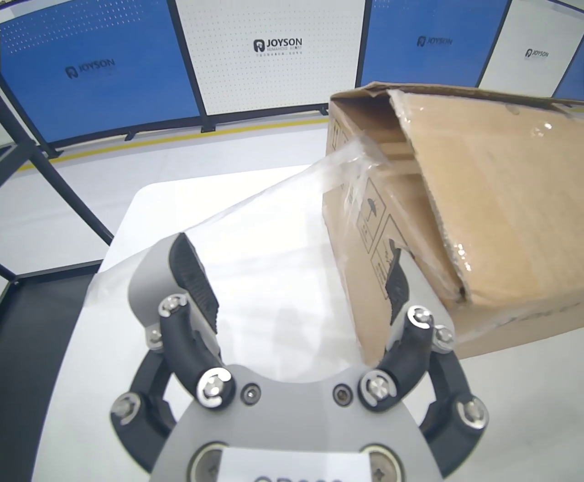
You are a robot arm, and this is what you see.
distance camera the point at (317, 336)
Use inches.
9.1 inches
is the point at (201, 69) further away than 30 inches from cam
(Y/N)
Y
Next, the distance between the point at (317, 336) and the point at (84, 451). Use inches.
9.2 inches
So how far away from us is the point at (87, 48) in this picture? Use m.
1.434 metres
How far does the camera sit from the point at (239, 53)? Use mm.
1701 millimetres
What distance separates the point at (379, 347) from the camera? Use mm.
173 millimetres
